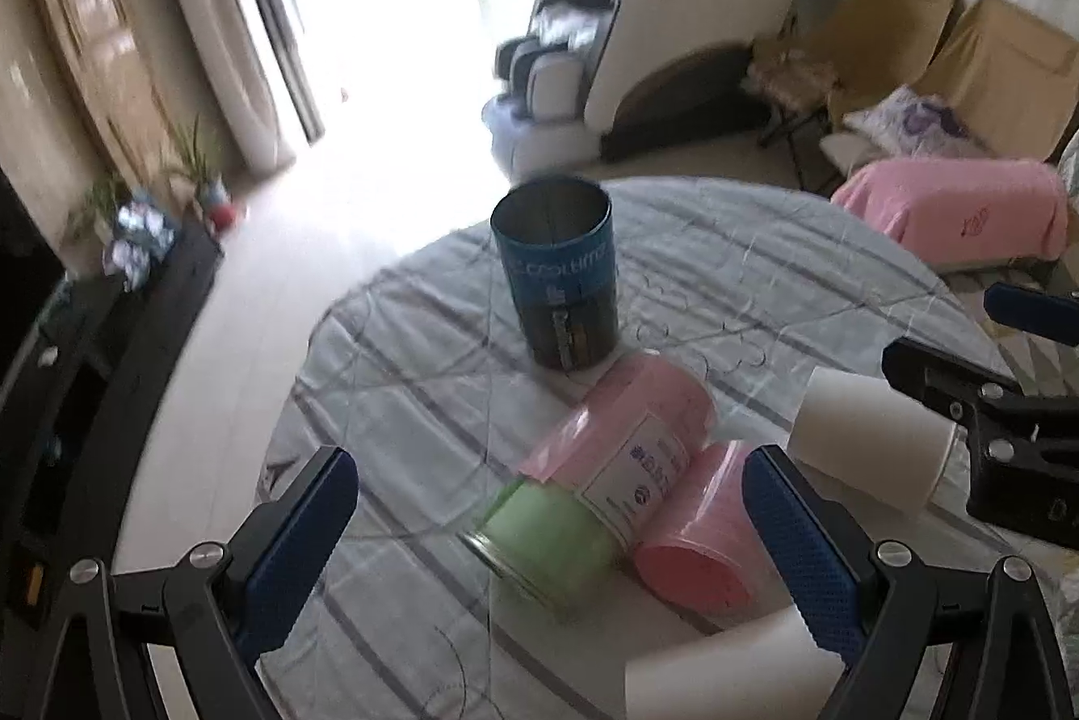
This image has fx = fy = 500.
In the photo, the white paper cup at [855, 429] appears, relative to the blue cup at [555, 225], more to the right.
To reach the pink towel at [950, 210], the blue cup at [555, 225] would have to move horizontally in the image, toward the right.
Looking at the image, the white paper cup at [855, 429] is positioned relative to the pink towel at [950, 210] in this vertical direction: down.
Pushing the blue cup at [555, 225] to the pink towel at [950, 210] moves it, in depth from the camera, farther
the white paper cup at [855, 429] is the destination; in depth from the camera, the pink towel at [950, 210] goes closer
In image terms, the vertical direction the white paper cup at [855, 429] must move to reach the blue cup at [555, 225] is up.
